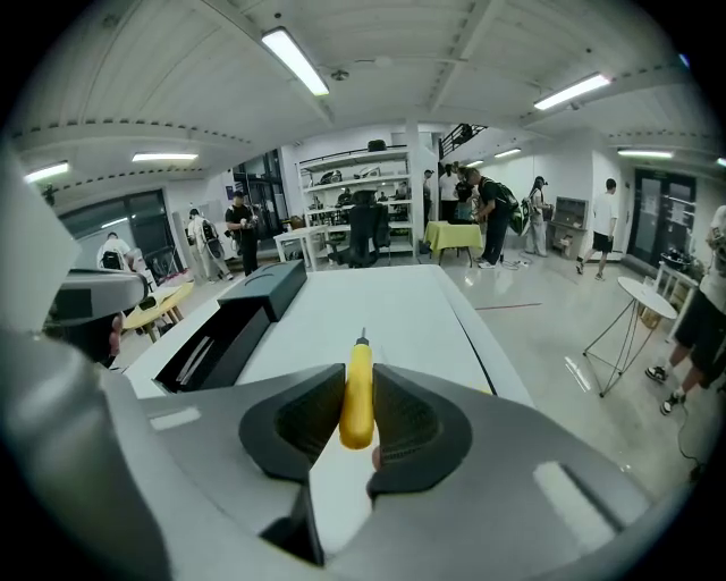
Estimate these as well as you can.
**Question:** Find out if the surface at (x=363, y=327) is farther than 0.5 metres from the camera
True or false?
**Answer:** False.

**Question:** Find the depth of the surface at (x=453, y=311).
**Answer:** 0.321 metres.

**Question:** Depth estimate for the surface at (x=214, y=215), please.
**Answer:** 3.518 metres.

**Question:** What is the distance between the camera and the surface at (x=385, y=304)?
**Answer:** 0.376 metres.

